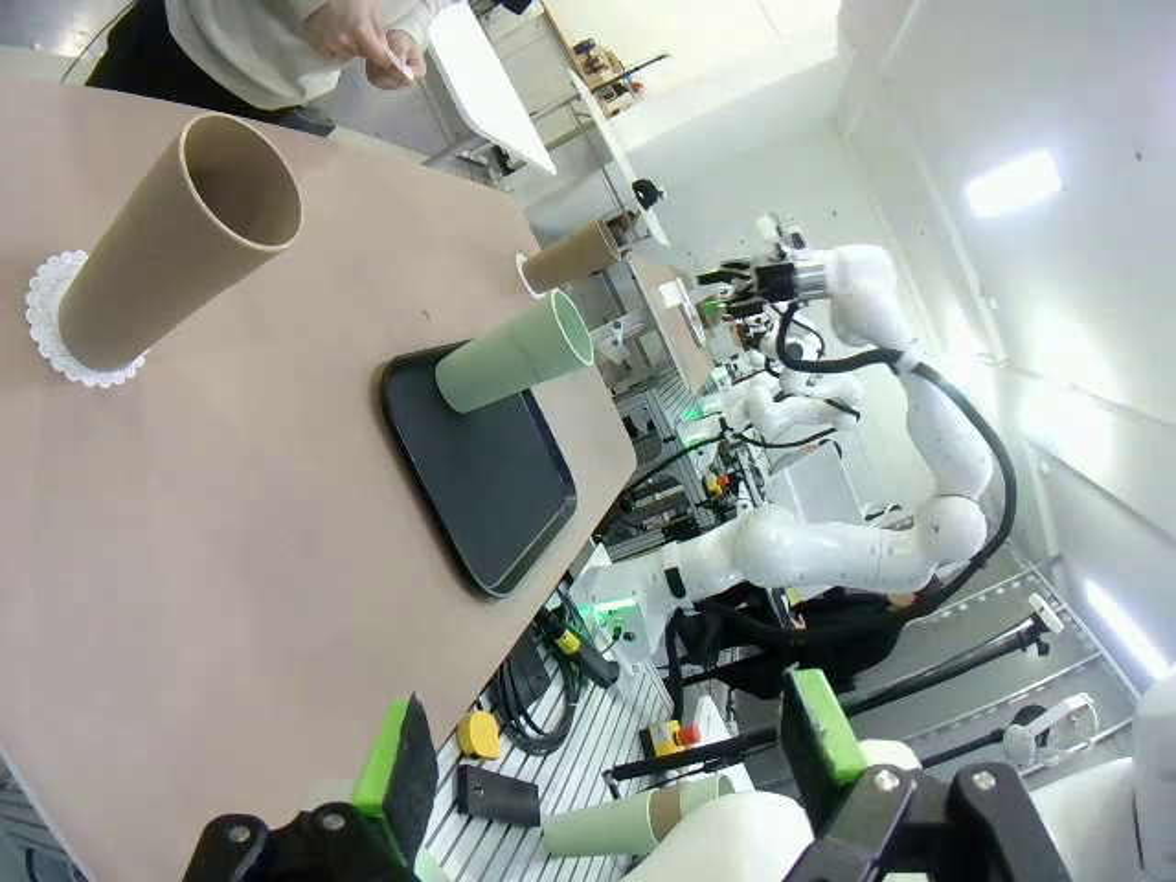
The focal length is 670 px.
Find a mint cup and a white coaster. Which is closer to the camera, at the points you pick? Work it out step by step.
Mint cup: at (537, 348), depth ≈ 64.8 cm
White coaster: at (56, 274), depth ≈ 30.8 cm
Compare the depths: 30.8 < 64.8
Answer: white coaster
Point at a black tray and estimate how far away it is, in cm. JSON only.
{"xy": [487, 467], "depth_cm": 73.9}
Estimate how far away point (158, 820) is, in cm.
25.7
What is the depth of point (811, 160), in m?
4.75
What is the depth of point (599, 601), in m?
1.16
